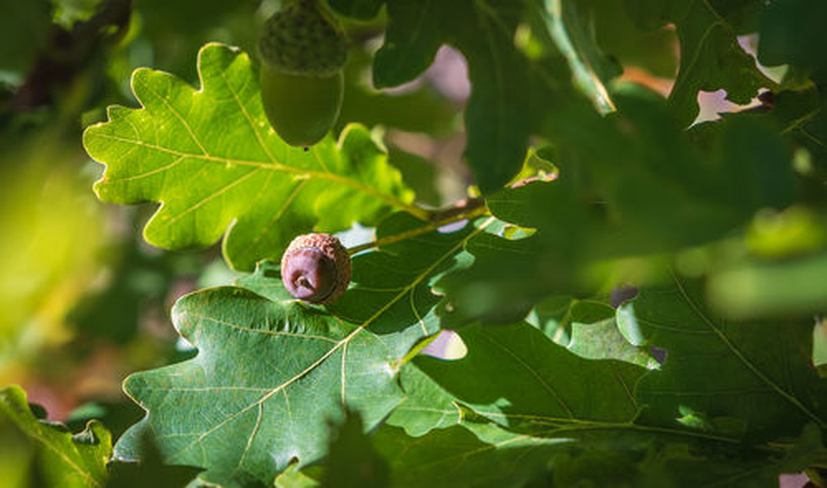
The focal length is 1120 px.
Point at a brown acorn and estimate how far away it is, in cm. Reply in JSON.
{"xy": [316, 268], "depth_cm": 23.3}
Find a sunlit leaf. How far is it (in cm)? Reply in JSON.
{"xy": [234, 164], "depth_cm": 25.9}
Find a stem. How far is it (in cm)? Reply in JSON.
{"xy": [442, 220], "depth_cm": 26.7}
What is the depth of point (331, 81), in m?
0.261
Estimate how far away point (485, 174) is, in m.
0.214
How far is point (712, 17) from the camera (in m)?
0.233
